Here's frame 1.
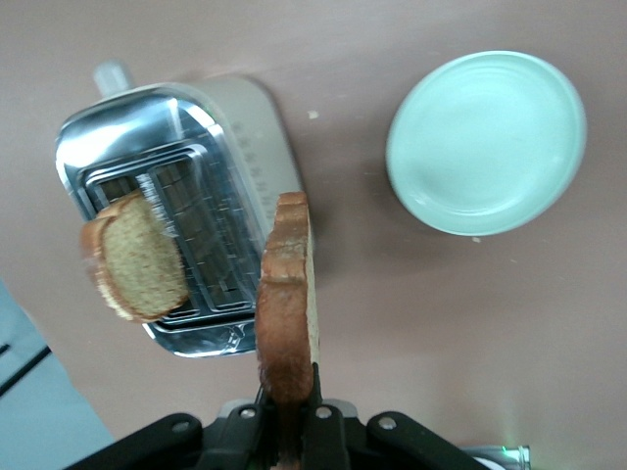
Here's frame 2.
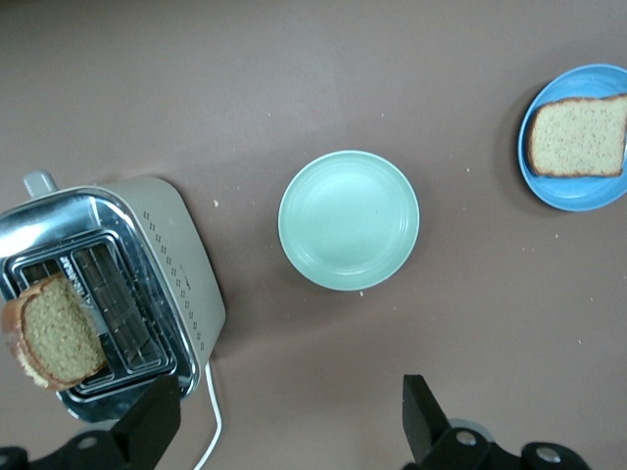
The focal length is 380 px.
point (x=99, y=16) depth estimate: 47.9 centimetres.
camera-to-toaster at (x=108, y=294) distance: 39.1 centimetres.
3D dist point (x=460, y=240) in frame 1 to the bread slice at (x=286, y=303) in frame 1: 40.9 centimetres.
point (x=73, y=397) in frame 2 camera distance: 39.4 centimetres.
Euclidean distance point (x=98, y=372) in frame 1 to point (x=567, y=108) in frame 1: 80.6 centimetres.
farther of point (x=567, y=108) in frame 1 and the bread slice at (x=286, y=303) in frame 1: Point (x=567, y=108) in frame 1.
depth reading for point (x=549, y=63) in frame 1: 38.3 centimetres.
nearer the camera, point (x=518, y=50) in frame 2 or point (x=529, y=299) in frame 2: Point (x=518, y=50) in frame 2.
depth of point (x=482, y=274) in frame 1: 49.5 centimetres.
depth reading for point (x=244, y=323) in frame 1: 34.9 centimetres.
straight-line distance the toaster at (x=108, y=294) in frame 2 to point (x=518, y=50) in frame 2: 59.8 centimetres.
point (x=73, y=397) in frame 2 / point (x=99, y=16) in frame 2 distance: 46.0 centimetres.
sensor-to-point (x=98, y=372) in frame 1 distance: 68.0 centimetres.
